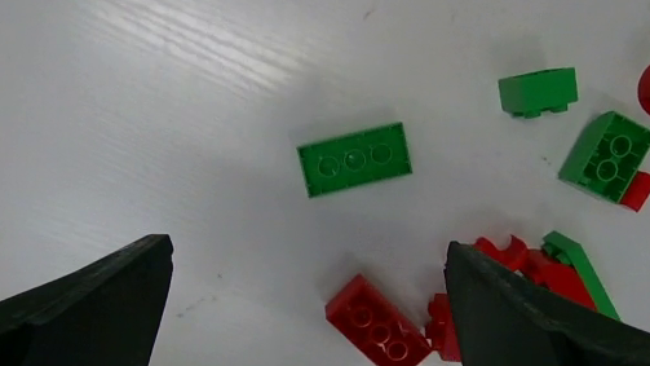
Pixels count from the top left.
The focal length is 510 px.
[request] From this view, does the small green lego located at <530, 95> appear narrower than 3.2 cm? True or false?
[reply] true
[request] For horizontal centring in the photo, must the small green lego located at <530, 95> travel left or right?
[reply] left
